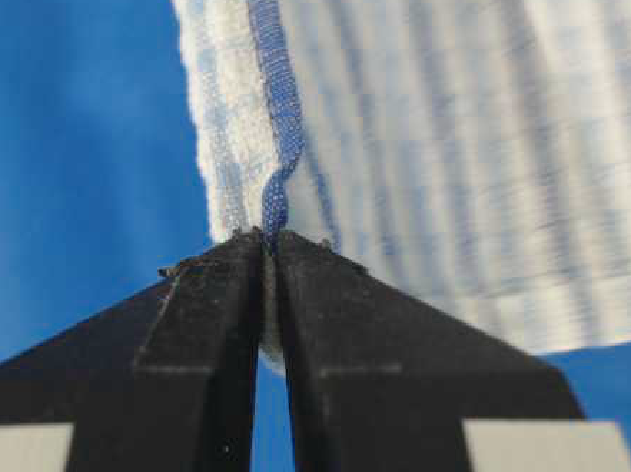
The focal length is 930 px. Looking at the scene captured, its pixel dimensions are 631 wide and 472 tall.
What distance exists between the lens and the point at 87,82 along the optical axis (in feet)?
0.897

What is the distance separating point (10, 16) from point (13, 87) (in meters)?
0.024

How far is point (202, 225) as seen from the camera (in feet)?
0.846

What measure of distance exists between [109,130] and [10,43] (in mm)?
45

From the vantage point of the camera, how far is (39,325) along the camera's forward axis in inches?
10.23

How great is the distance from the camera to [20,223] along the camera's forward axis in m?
0.267

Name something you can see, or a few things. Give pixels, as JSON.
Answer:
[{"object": "blue-edged hem", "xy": [245, 80]}]

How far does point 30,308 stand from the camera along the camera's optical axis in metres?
0.261

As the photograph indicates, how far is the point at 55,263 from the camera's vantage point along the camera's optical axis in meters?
0.263

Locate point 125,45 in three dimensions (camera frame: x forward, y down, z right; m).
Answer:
(0.273, -0.057, -0.056)

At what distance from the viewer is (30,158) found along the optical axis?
0.890ft

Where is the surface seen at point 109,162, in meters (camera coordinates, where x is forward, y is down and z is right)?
(0.267, -0.021, -0.060)

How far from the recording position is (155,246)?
0.851 feet

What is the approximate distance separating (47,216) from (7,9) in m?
0.069
